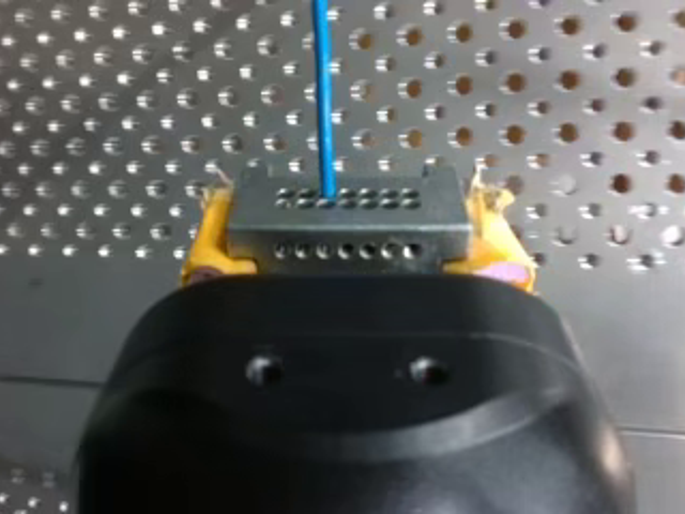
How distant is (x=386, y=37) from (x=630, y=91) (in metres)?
0.096

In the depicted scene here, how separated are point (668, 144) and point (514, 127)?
0.056 m

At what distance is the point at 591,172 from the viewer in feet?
0.833

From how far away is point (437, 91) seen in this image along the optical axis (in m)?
0.262

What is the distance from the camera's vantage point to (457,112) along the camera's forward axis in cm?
26.2

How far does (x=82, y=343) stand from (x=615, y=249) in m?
0.253

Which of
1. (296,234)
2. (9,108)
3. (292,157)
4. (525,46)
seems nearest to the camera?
(296,234)

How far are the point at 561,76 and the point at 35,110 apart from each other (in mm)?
240

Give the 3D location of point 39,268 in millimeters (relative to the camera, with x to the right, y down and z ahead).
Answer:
(-153, 6, 321)

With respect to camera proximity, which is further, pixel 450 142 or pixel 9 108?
pixel 9 108

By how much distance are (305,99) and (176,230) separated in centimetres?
8.6

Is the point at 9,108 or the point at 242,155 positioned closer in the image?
the point at 242,155

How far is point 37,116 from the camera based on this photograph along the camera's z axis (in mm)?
306

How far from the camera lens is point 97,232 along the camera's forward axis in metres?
0.309

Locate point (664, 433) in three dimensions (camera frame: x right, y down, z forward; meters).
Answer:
(0.130, 0.072, 0.264)

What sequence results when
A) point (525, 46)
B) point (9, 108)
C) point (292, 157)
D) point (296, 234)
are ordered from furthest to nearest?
point (9, 108) → point (292, 157) → point (525, 46) → point (296, 234)

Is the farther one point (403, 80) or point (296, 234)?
point (403, 80)

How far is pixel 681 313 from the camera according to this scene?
0.255m

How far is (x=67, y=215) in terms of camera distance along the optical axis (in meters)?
0.312

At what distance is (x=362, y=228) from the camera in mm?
122

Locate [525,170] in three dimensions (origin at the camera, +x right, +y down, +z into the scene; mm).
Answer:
(73, -35, 260)

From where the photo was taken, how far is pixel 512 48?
25.3 centimetres
